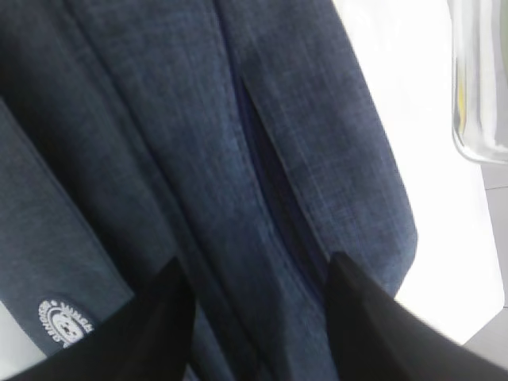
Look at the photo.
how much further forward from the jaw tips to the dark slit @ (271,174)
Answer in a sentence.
Only counting the approach direction, the dark slit @ (271,174) is forward of the fingertip plane by 0.8 cm.
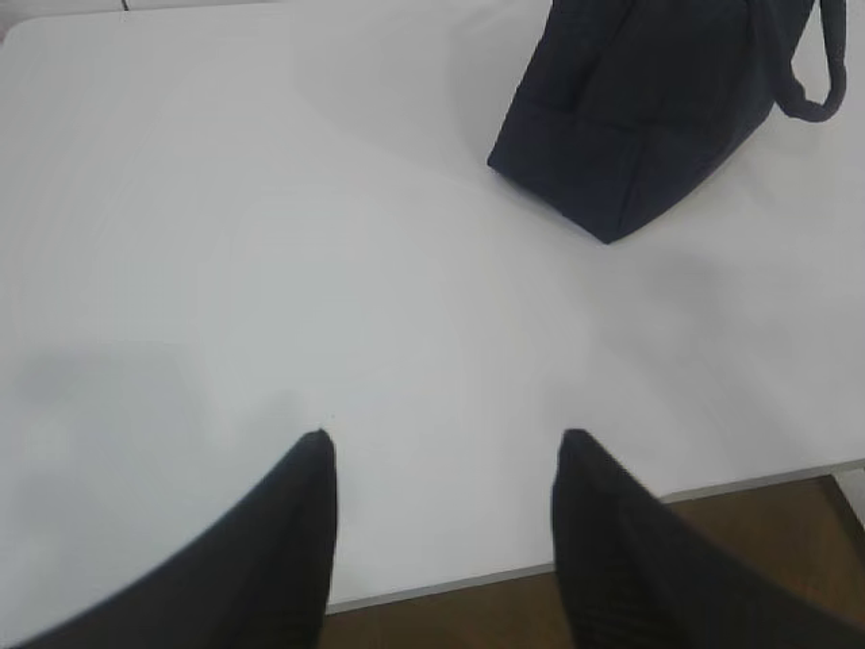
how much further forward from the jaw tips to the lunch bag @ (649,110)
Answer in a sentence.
Only counting the approach direction, the lunch bag @ (649,110) is forward of the fingertip plane by 35.9 cm.
